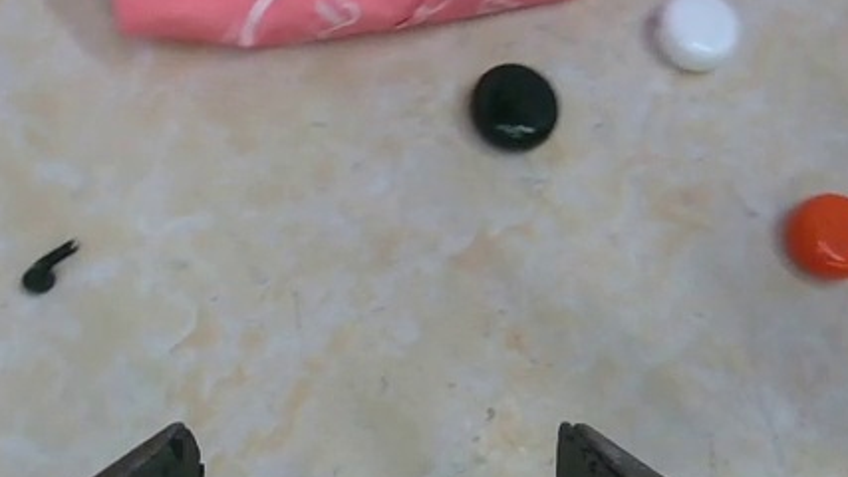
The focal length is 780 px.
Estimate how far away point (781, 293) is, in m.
0.421
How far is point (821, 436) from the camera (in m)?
0.401
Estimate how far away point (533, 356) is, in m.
0.390
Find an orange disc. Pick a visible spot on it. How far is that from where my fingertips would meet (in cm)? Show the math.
Where the fingertips would meet: pixel (380, 445), depth ≈ 14.9 cm
Orange disc: pixel (831, 229), depth ≈ 41.4 cm
Ahead = object depth - fingertip depth = 41.4 - 14.9 = 26.5 cm
Right of the fingertips ≈ 24.4 cm
Down from the fingertips ≈ -8.1 cm
Total distance = √(ahead² + right² + down²) = √(26.5² + 24.4² + (-8.1)²) = 36.9 cm
